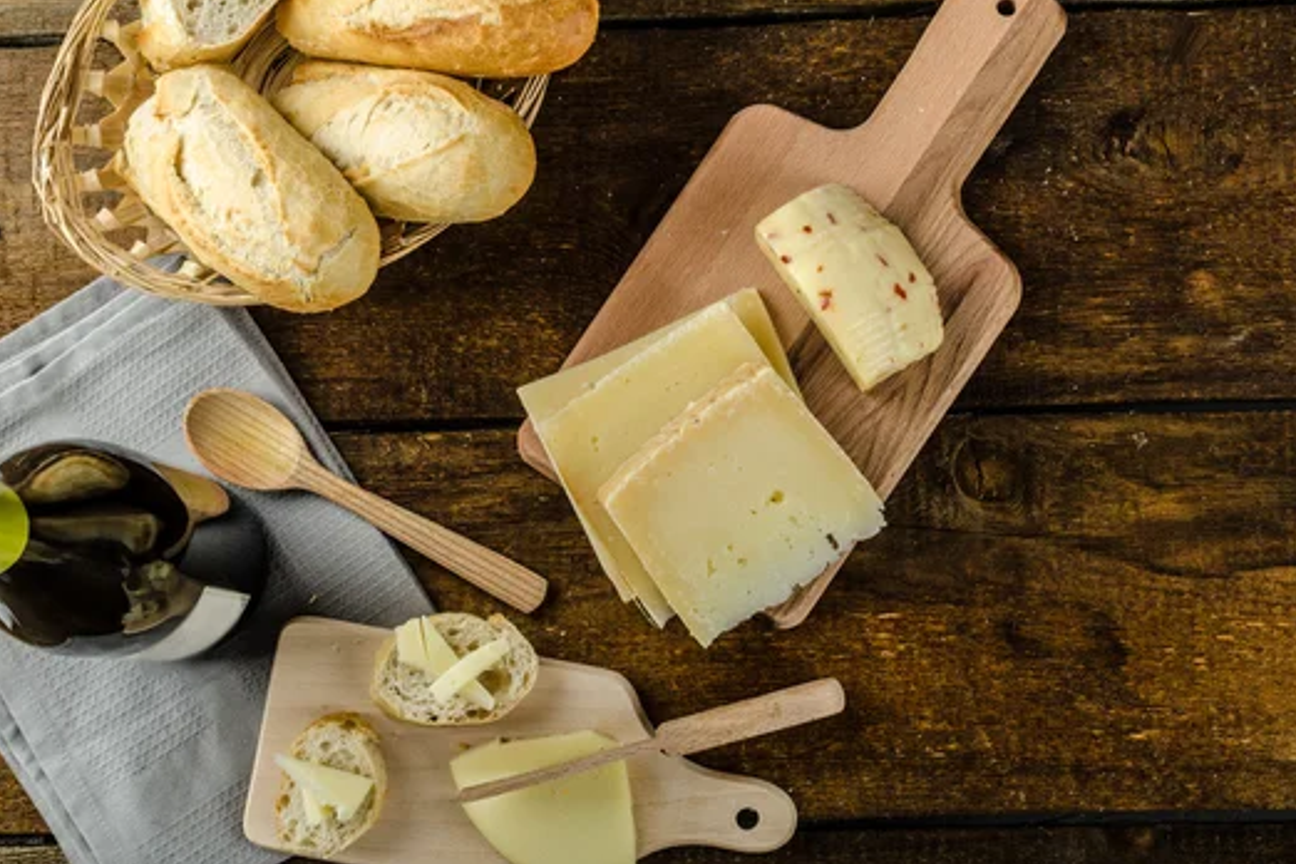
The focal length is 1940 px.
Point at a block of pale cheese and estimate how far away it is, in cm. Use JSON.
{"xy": [636, 423], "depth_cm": 85.8}
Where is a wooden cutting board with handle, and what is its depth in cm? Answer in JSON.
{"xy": [433, 793], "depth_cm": 88.2}
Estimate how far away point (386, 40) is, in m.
0.793
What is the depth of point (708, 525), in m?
0.849
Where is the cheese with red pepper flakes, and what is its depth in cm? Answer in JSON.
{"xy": [855, 281], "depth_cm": 83.6}
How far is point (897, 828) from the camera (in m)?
0.903
